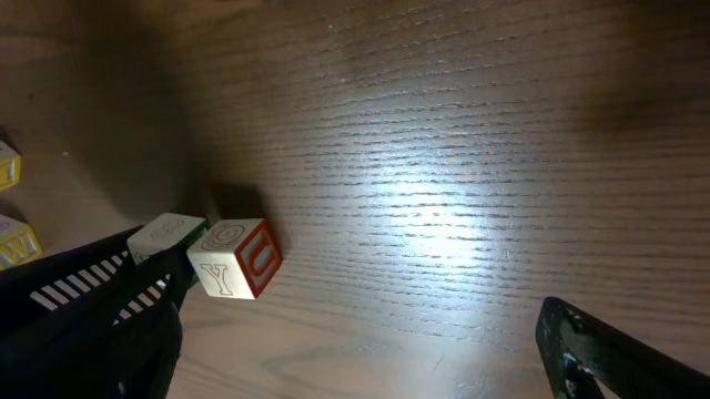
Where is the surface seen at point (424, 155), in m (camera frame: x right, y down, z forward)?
(0.028, -0.017, 0.140)

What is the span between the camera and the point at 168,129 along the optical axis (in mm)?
178

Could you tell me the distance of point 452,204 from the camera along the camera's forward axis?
0.481 feet

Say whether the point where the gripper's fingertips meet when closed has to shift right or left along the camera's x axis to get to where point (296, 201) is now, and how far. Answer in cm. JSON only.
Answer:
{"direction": "left", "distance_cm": 2.6}

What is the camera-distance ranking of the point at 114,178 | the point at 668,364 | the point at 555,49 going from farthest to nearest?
1. the point at 114,178
2. the point at 555,49
3. the point at 668,364

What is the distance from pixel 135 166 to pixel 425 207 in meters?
0.160

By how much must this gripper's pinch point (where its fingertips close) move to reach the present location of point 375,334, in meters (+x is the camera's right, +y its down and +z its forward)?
(0.014, 0.042, 0.107)

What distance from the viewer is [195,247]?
17.3 centimetres

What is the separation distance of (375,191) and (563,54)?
0.082 meters

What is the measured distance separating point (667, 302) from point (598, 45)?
10.2 centimetres

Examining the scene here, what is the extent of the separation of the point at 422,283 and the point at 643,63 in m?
0.117

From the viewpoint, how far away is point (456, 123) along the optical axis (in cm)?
13.0

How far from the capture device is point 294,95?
0.146 metres

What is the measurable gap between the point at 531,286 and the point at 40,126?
0.278 meters

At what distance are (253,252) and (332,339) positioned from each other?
0.273 feet

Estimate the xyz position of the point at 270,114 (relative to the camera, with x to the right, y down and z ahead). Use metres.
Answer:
(-0.035, -0.036, 0.154)

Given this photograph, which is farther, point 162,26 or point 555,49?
point 162,26

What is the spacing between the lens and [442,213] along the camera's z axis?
0.492 feet

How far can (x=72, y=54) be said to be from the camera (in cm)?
17.4

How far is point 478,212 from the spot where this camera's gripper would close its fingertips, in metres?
0.077

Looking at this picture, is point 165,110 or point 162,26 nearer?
point 162,26

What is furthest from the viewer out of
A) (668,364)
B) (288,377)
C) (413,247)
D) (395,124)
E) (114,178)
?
(288,377)

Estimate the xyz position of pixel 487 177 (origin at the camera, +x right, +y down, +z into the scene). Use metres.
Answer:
(0.052, -0.008, 0.136)

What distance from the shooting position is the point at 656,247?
12.8 centimetres

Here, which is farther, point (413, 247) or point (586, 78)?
point (413, 247)

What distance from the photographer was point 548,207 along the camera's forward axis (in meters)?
0.134

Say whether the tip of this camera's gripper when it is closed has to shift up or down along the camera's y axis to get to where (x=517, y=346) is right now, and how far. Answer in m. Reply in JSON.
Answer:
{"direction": "down", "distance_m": 0.037}
